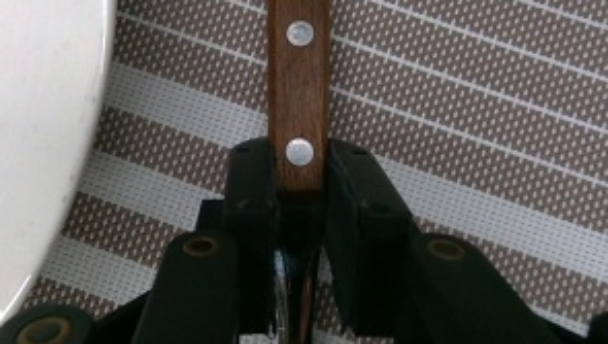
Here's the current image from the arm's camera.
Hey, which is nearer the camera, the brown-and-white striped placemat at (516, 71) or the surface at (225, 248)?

surface at (225, 248)

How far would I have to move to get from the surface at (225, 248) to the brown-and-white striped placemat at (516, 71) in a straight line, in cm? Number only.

9.3

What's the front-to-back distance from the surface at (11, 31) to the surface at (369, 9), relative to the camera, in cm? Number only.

3.5

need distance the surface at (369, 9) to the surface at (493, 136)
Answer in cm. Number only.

4.5

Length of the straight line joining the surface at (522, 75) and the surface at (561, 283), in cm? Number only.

5.3

